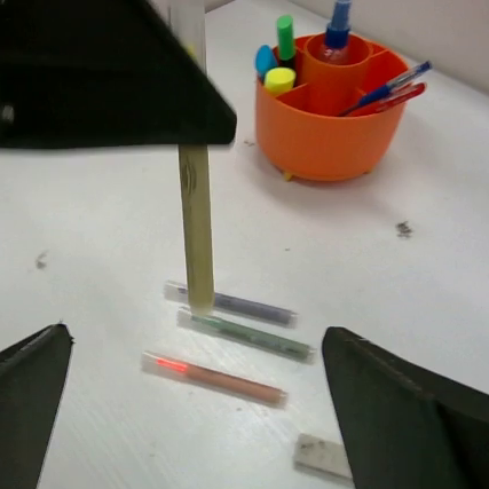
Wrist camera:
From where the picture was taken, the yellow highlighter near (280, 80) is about 0.40 meters away.
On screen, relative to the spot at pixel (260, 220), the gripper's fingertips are lower.
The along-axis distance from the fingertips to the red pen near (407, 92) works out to 0.28 meters.
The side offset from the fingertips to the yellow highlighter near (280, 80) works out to 0.08 meters right.
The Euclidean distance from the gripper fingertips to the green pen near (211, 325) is 0.24 meters.
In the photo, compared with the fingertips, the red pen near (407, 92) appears higher.
